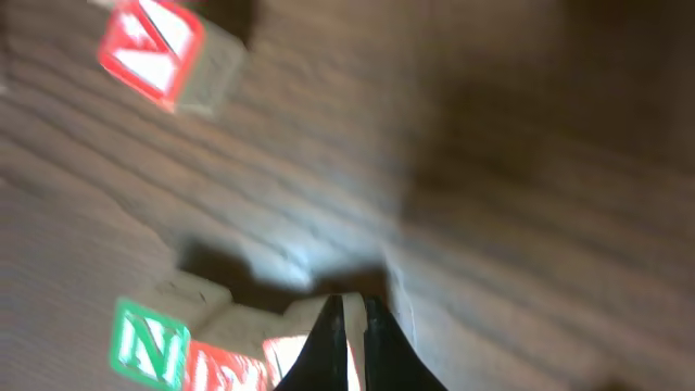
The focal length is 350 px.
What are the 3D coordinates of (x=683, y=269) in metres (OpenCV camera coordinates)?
(0.112, 0.025, 0.115)

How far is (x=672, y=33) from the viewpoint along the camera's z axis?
107 mm

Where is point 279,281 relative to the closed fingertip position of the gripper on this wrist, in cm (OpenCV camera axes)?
(-2.6, 0.1, 5.0)

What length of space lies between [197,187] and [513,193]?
123mm

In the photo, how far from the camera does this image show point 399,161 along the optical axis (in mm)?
129

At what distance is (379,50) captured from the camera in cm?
12.5

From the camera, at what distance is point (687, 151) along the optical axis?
0.362 feet

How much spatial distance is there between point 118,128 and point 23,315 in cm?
11.4

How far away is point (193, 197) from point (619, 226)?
0.16m

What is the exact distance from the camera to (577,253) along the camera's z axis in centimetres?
12.1

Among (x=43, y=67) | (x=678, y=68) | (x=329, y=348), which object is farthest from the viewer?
(x=43, y=67)

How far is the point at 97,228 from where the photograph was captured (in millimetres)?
160

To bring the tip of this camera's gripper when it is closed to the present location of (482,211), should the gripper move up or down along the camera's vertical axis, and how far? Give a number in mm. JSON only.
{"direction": "up", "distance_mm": 29}

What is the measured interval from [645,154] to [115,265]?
0.21m

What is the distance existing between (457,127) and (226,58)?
85 mm

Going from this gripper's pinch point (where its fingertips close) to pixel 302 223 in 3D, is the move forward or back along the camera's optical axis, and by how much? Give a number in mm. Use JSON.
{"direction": "forward", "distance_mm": 45}

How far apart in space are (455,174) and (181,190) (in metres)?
0.11

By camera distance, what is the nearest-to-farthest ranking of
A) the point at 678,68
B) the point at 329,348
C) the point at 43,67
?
the point at 329,348
the point at 678,68
the point at 43,67

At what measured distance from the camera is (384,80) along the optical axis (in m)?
0.13

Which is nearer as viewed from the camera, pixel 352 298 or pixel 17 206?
pixel 352 298

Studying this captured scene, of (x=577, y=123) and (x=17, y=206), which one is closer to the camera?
(x=577, y=123)

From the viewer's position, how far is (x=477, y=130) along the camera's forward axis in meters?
0.12

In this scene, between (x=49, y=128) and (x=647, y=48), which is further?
(x=49, y=128)

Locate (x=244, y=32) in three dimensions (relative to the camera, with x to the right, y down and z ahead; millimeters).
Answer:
(-38, -62, 134)

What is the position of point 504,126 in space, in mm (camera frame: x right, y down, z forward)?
(55, -23, 120)

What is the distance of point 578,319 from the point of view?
0.12 m

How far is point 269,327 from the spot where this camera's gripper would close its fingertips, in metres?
0.06
